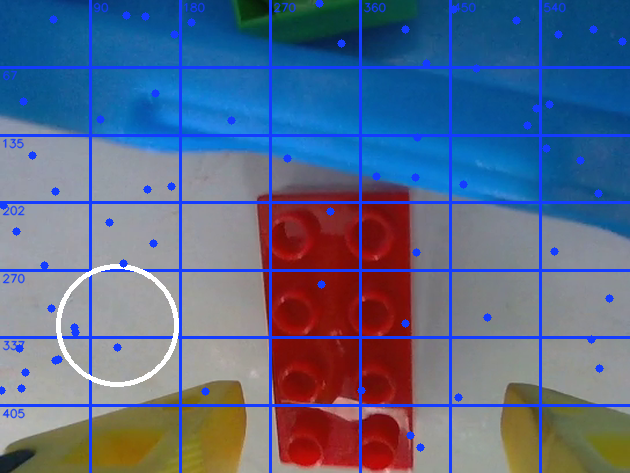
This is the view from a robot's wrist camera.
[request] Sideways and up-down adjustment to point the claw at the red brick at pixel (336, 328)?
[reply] Relative to where the gripper currently aims, the red brick at pixel (336, 328) lies 0.3 inches to the left and 0.5 inches up.
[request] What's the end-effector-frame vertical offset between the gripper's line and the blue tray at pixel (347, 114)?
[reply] On the wrist cam picture, the blue tray at pixel (347, 114) is away from where the fingers aim, vertically, by 2.4 inches up.
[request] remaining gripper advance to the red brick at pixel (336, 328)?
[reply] The fingertips would draw level with the red brick at pixel (336, 328) after a forward move of 0.3 inches.
